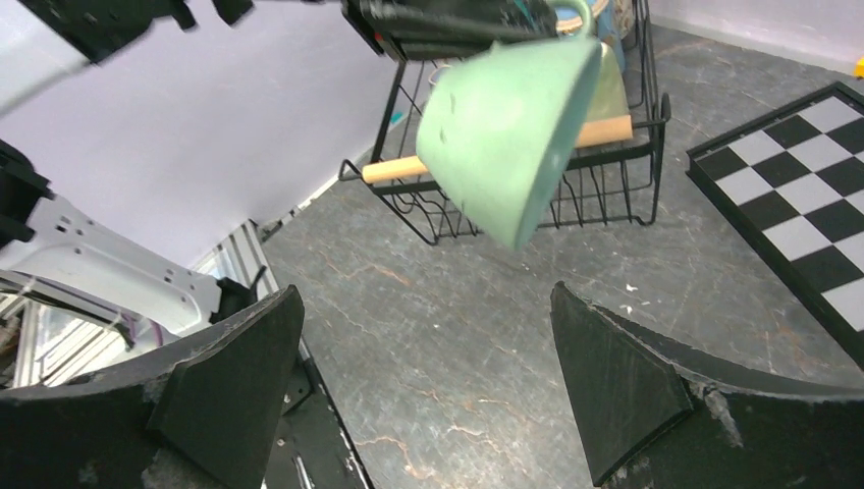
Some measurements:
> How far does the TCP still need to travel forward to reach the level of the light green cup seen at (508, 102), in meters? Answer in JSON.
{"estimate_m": 0.069}
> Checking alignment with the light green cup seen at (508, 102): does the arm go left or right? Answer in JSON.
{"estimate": "right"}
